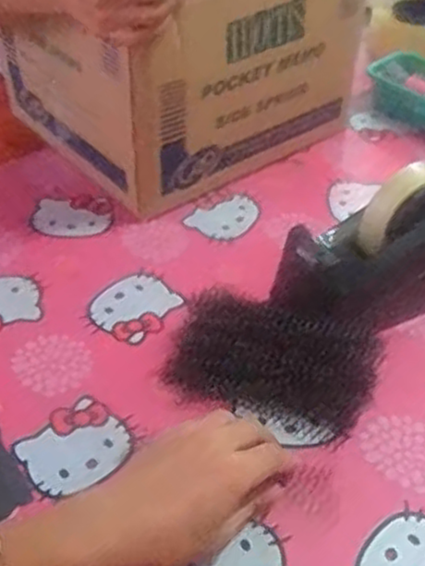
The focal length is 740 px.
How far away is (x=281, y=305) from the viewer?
0.598 metres

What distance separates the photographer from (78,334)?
64.4 centimetres

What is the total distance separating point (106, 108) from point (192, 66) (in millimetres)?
105

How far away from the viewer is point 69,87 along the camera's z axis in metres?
0.769

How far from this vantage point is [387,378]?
23.71 inches

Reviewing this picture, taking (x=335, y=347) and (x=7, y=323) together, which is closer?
(x=335, y=347)

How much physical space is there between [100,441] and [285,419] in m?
0.142

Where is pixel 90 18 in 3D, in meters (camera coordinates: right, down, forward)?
(-0.103, -0.222, 0.617)

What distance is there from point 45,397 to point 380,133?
0.538 metres

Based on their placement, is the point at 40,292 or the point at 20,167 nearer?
the point at 40,292

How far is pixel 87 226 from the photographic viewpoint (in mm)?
762

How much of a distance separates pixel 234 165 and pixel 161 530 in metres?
0.450

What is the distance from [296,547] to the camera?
0.496 metres

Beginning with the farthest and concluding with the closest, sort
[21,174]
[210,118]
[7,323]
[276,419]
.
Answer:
[21,174], [210,118], [7,323], [276,419]

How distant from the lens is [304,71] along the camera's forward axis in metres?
0.788

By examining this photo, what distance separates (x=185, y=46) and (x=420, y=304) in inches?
12.16

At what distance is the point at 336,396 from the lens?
580 millimetres

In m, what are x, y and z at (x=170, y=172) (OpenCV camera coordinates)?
(-0.042, -0.112, 0.743)

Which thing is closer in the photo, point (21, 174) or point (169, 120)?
point (169, 120)

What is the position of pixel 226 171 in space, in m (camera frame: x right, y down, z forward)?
(0.015, -0.120, 0.791)

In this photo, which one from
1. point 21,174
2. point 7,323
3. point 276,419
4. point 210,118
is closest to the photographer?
point 276,419

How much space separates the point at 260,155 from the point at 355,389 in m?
0.327

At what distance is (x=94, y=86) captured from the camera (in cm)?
72.7
